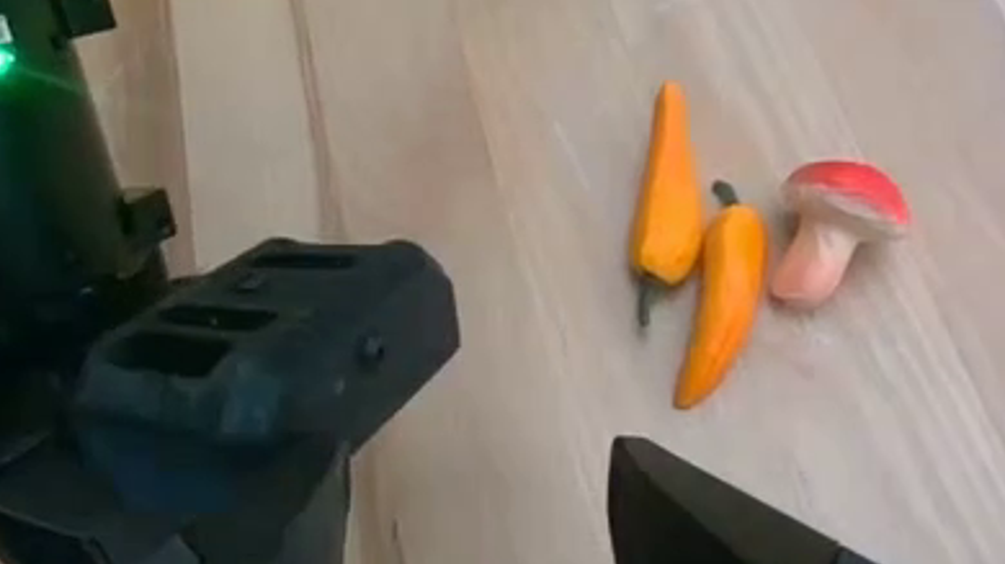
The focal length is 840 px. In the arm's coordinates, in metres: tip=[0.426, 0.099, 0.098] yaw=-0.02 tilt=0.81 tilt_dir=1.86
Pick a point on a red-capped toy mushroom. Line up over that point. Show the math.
Red-capped toy mushroom: at (846, 199)
Spot straight below the gripper: (579, 558)
Error right in the image ≈ 0.068 m
Error up in the image ≈ 0.074 m
Image right, in the arm's axes = (cos(yaw), sin(yaw)) = (cos(-0.02), sin(-0.02)) = (1.000, -0.020)
Image up, in the arm's axes = (-sin(yaw), cos(yaw)) = (0.020, 1.000)
Move = error right · image right + error up · image up = 0.068 · (1.000, -0.020) + 0.074 · (0.020, 1.000) = (0.069, 0.073) m
Goal = tip + move = (0.426, 0.099) + (0.069, 0.073) = (0.495, 0.172) m
Distance to move = √(0.069² + 0.073²) = 0.100 m
Already lined up (within 0.02 m)? 0.100 ≥ 0.02, so no
